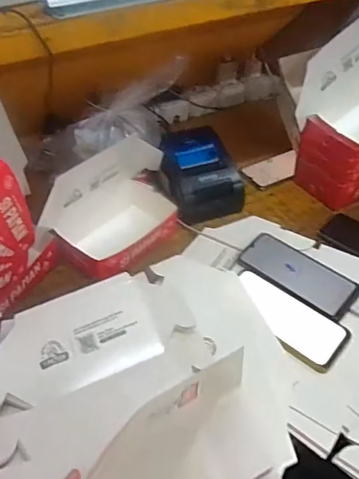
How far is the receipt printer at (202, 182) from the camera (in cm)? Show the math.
Endpoints: (184, 130), (218, 218)
Real span ≈ 18.6 cm
Apparent span = sqrt((218 - 184)^2 + (218 - 130)^2) = 94 px
Focal length ≈ 460 px
Depth = focal length * real span / apparent span = 460 * 18.6 / 94 = 91.0 cm
